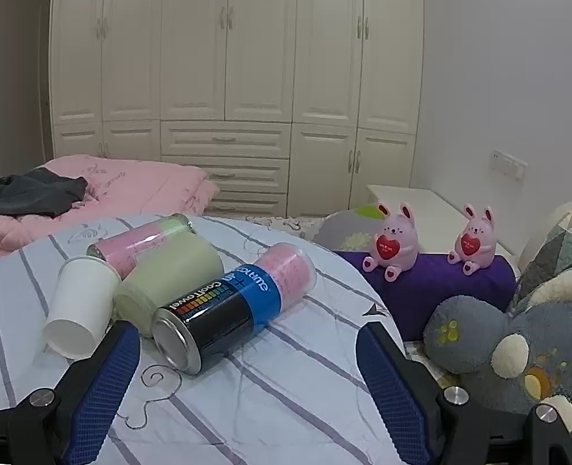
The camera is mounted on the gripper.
Operator: please estimate depth for the point at <355, 411>
Robot: approximately 0.251 m
Operator: I'm trying to figure out if the point at <178, 223> or the point at <57, 142> is closer to the camera. Which?
Robot: the point at <178, 223>
Operator: I need to know: is the point at <417, 13> nearer the camera than the point at <483, 199> is?
Robot: nope
Operator: Straight-line distance, the point at <309, 318> to the point at <417, 13>?
Robot: approximately 2.117 m
Operator: Give me the depth of the point at <380, 336>.
Robot: approximately 0.104 m
